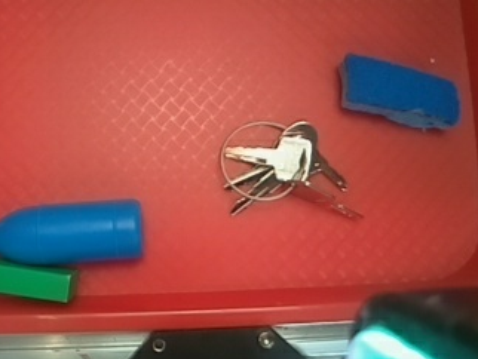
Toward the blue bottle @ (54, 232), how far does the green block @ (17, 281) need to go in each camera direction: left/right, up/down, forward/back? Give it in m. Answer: Right 0.020 m, then up 0.026 m, then back 0.003 m
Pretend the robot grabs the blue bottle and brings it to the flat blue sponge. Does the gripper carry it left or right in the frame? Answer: Right
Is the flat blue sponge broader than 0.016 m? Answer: Yes
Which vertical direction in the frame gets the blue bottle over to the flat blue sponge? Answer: Up
